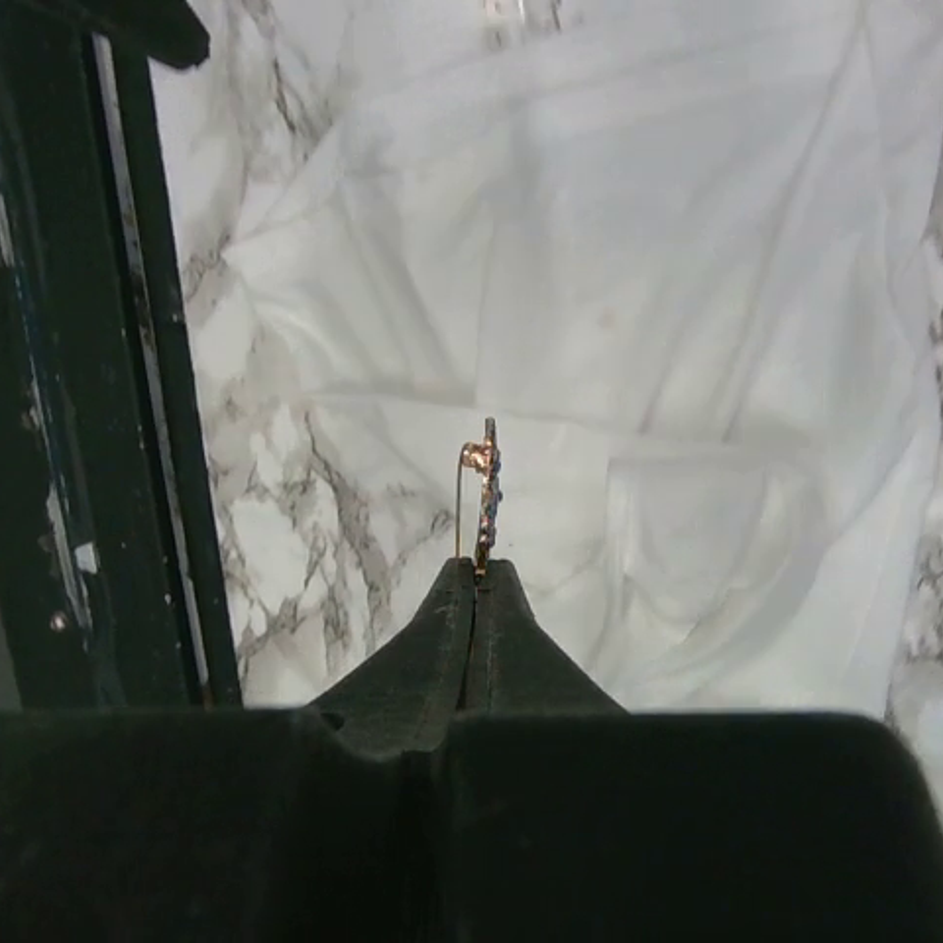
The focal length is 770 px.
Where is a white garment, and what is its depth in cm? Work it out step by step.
Position in the image: (623, 236)
Edges: (285, 342), (925, 358)
Size in pixels = √((925 - 285)² + (358 - 342)²) = 640 px
Physical size ≈ 26.0 cm
Depth = focal length · physical size / size in pixels = 770 · 26.0 / 640 = 31.3 cm
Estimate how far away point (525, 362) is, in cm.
31.0
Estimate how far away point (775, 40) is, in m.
0.262
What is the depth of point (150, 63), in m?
0.346
